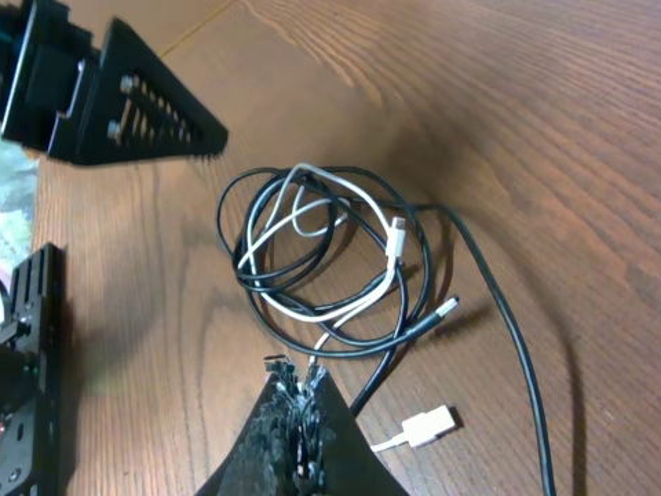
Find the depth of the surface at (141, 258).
17.5 in.
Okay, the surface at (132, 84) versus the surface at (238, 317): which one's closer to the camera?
The surface at (132, 84).
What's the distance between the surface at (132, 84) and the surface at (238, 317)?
7.8 in.
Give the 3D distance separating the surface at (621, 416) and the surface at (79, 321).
17.4 in.
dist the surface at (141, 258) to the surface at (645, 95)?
17.2 in.
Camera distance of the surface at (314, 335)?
12.1 in.
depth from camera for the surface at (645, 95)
12.1 in.
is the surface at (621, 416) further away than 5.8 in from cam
Yep.
